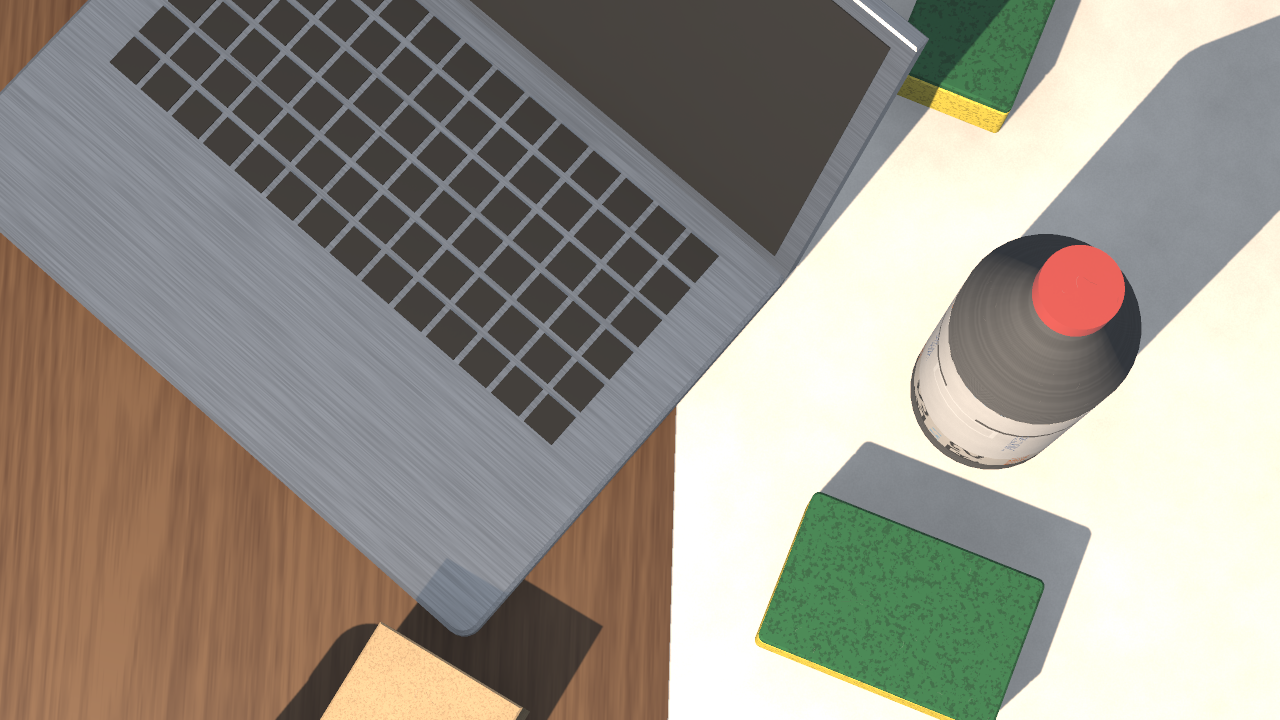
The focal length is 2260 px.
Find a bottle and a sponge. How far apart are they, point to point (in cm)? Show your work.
Bottle: at (1025, 351), depth ≈ 81.8 cm
Sponge: at (899, 612), depth ≈ 93.9 cm
Difference in the image plane ≈ 11.2 cm
Depth difference = 93.9 - 81.8 = 12.1 cm
Total distance = √(difference in the image plane² + depth difference²) = √(11.2² + 12.1²) = 16.5 cm
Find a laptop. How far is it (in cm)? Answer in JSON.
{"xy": [440, 232], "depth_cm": 99.6}
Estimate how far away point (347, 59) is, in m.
1.010
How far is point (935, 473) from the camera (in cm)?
98.9
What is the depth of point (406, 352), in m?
0.987
